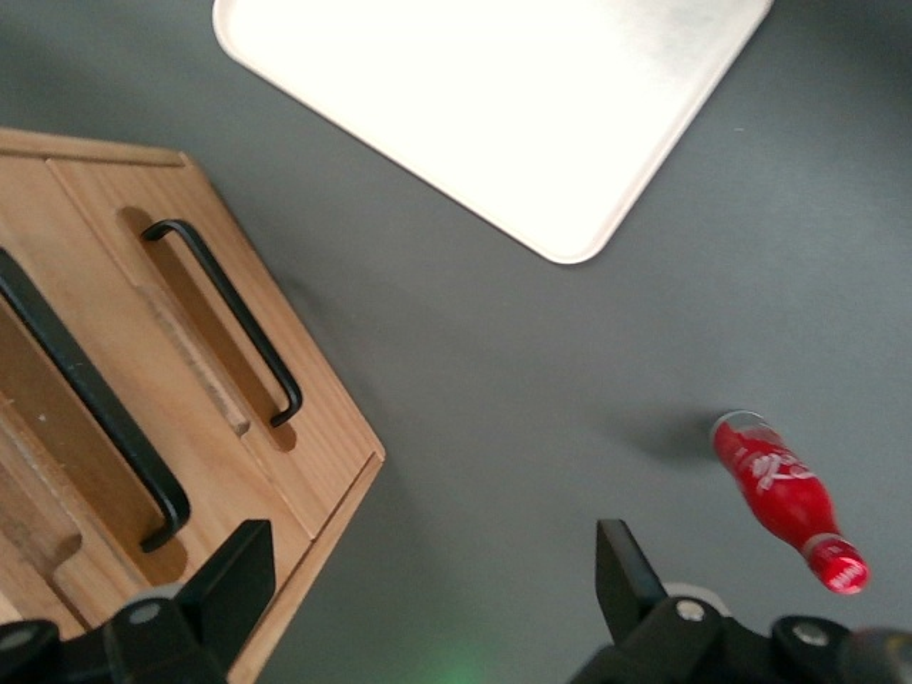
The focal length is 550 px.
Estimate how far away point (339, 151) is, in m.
0.48
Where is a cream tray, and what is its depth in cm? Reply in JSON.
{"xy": [485, 100], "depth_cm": 45.5}
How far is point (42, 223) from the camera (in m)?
0.32
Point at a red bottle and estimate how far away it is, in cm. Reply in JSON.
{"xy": [784, 499], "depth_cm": 37.9}
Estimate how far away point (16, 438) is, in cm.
24.4
